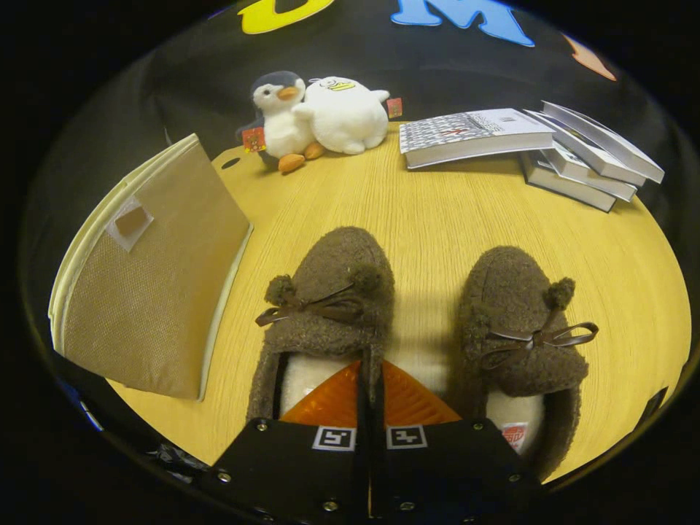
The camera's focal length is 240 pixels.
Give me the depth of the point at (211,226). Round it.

~0.24 m

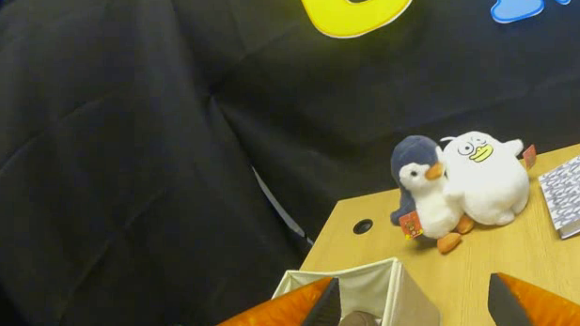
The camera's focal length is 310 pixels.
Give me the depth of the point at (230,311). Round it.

~0.91 m

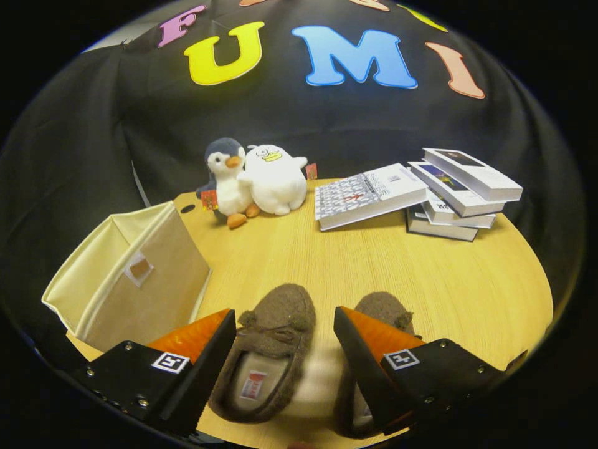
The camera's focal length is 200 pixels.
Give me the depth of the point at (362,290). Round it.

~0.30 m

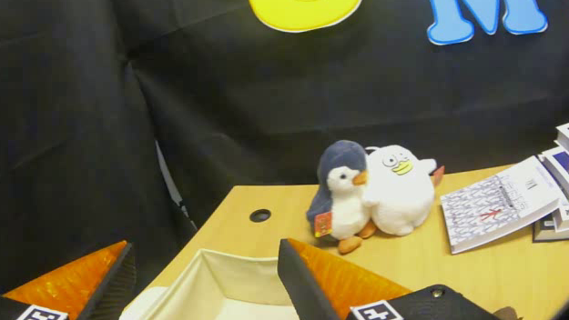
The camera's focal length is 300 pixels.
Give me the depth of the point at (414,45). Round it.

~0.59 m

